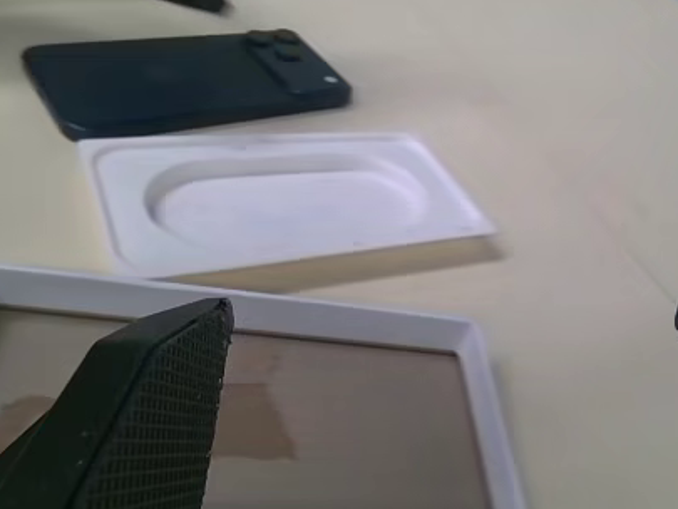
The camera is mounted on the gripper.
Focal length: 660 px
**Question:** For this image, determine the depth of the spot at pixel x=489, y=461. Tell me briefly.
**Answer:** The depth is 0.217 m.

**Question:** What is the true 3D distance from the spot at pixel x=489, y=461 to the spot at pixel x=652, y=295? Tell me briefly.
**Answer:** It comes to 0.136 m.

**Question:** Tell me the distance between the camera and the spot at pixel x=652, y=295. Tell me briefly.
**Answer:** That's 0.298 m.

